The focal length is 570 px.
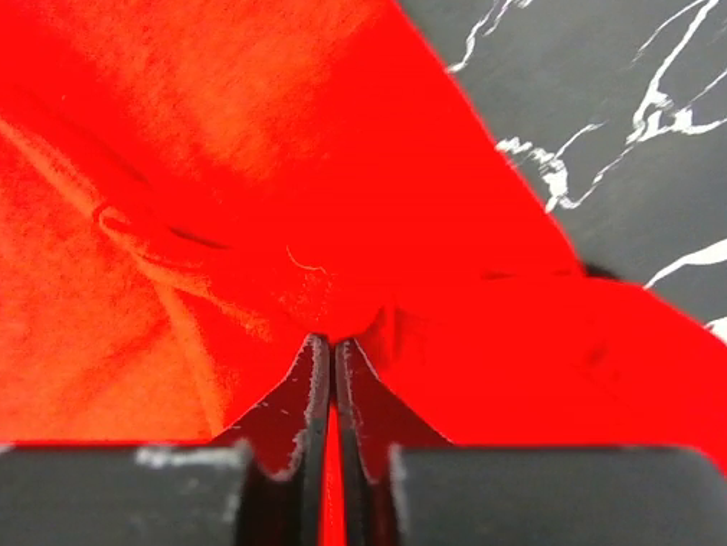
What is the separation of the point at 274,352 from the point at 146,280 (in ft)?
0.132

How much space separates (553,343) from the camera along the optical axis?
0.572ft

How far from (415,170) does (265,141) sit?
4.0cm

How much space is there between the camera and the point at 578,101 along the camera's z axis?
0.152m

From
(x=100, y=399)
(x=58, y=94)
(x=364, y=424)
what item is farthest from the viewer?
(x=100, y=399)

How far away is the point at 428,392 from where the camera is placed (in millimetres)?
174

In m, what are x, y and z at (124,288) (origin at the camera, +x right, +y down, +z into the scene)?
(-0.066, 0.004, 0.151)

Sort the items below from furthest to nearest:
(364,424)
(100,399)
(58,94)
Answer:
(100,399)
(58,94)
(364,424)

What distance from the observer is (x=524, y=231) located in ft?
0.528

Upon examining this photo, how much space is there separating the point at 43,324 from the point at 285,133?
0.086 m

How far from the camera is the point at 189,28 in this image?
0.445ft

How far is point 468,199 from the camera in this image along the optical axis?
156mm

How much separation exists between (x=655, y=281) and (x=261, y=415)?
0.432 ft

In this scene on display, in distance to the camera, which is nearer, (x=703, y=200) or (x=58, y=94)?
(x=58, y=94)

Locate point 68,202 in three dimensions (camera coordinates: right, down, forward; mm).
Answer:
(-77, -18, 144)

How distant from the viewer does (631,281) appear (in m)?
0.169

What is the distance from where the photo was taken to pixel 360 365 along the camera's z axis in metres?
0.120

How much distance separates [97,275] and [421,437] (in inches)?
4.23

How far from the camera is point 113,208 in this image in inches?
5.54

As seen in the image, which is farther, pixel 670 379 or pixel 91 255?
pixel 670 379

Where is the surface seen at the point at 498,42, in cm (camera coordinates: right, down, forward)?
(3.5, -5.9, 14.5)

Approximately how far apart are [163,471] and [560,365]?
0.164 metres

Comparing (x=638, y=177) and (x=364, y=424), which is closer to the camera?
(x=364, y=424)
